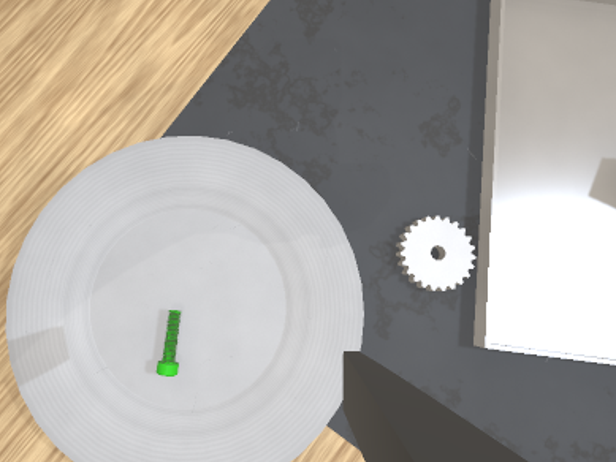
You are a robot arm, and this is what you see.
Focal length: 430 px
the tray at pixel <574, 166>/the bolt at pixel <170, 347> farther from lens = tray
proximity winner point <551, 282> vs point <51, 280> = point <51, 280>
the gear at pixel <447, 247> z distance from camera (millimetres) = 283
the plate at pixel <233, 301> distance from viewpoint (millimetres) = 260
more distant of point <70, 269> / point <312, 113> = point <312, 113>
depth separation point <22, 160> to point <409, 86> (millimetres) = 51
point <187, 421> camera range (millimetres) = 244
